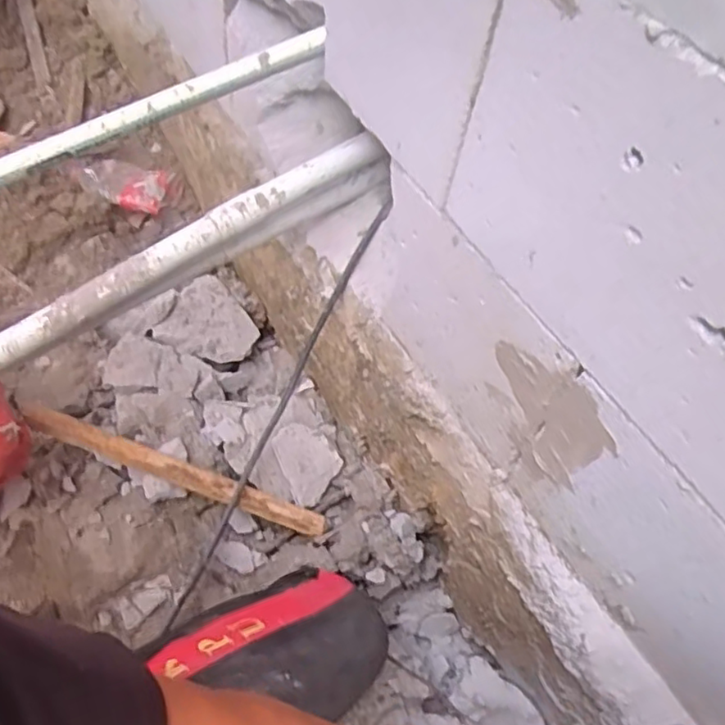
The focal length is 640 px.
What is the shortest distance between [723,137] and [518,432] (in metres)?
0.30

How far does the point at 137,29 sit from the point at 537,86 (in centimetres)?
91.7

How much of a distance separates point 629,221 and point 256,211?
1.332 feet

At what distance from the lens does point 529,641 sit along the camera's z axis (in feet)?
2.12

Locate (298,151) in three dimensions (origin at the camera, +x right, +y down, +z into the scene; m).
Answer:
(-0.082, -0.259, 0.807)

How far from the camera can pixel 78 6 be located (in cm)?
130.7

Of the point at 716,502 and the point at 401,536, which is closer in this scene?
the point at 716,502

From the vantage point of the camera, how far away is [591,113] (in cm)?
38.7

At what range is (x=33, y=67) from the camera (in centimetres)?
131.4

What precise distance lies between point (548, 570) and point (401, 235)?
0.34 meters

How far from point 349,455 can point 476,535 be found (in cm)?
25.2

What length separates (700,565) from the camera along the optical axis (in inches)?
17.46

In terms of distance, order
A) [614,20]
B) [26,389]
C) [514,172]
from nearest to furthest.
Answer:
[614,20]
[514,172]
[26,389]

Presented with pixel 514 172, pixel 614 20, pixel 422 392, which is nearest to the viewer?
pixel 614 20

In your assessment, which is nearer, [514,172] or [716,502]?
[716,502]

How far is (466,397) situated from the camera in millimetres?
625

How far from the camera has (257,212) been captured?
0.69 metres

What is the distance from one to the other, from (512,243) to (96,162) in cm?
93.7

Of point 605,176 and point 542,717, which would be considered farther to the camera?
point 542,717

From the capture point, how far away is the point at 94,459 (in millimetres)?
786

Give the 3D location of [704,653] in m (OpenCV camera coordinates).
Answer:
(0.249, 0.214, 0.479)

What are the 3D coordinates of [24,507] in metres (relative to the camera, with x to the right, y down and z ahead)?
(-0.418, 0.179, 0.738)

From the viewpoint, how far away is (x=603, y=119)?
381mm
